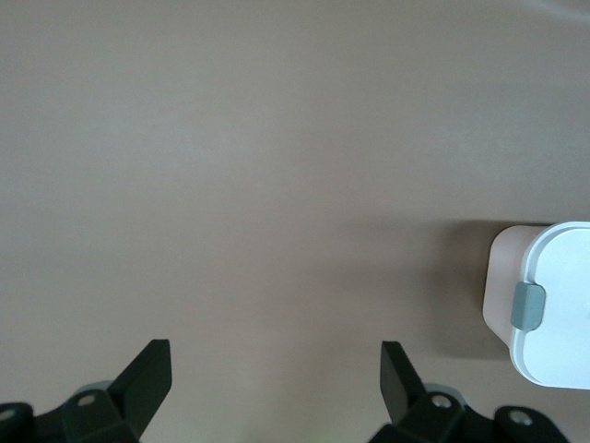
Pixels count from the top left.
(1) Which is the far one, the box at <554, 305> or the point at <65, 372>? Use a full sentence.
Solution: Between the box at <554, 305> and the point at <65, 372>, the more distant from the lens is the point at <65, 372>.
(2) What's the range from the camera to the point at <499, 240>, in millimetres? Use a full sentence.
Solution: Looking through the camera, the point at <499, 240> is about 594 mm away.
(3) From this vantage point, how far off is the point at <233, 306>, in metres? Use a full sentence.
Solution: The distance from the camera to the point at <233, 306> is 0.642 m.
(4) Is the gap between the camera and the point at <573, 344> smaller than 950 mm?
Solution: yes
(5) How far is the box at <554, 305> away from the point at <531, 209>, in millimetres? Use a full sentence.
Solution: The direct distance between the box at <554, 305> and the point at <531, 209> works out to 203 mm.
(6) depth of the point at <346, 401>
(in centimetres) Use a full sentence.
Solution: The estimated depth of the point at <346, 401> from the camera is 67.1 cm.
